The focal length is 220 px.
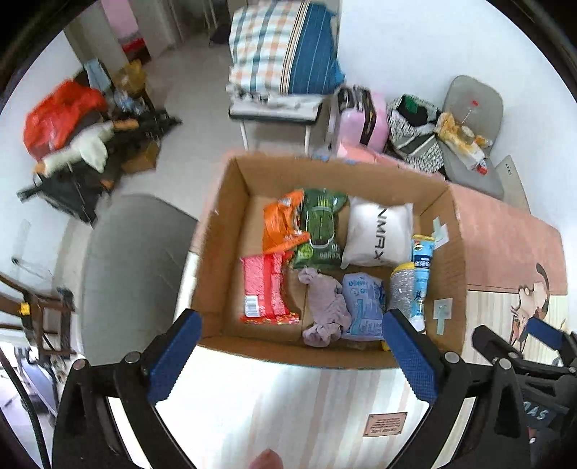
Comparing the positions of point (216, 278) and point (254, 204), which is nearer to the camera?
point (216, 278)

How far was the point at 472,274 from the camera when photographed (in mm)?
337

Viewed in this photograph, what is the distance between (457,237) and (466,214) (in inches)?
7.99

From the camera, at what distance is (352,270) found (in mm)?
342

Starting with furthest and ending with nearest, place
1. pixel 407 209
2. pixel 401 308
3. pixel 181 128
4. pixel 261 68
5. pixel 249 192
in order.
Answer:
pixel 181 128 > pixel 261 68 > pixel 249 192 > pixel 407 209 > pixel 401 308

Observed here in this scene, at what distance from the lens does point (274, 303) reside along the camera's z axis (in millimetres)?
297

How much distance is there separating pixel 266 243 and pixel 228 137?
1.404 metres

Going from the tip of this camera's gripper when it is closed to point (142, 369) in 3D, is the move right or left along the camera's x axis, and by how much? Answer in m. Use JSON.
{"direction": "left", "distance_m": 0.056}

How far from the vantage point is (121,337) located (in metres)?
0.263

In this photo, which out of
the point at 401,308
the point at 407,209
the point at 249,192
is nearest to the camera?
the point at 401,308

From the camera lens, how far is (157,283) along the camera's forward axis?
36.5 cm

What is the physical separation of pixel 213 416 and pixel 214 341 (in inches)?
6.88

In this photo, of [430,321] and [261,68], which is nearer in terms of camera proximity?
[430,321]

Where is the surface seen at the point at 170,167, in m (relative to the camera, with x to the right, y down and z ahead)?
(-0.866, -0.562, 1.367)

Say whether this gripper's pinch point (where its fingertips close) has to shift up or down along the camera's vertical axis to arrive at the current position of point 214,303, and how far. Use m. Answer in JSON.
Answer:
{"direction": "down", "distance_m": 0.046}

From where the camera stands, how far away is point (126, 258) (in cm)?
29.8

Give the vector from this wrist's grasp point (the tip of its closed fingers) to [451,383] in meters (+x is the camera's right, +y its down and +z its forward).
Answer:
(0.058, 0.015, -0.079)

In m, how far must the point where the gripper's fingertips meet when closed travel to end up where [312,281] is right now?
0.192

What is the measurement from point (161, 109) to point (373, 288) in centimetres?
190.2

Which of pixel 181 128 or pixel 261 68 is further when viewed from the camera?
pixel 181 128

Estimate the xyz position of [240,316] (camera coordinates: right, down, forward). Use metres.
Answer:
(-0.077, 0.110, 0.324)

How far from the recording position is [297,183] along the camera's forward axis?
1.123 ft

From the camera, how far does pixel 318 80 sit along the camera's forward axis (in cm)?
77.0

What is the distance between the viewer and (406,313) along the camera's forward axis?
0.275 metres

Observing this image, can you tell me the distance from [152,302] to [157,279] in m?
0.047

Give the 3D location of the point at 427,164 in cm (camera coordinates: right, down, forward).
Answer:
(64.4, -37.8, 84.5)

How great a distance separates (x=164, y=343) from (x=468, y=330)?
478 mm
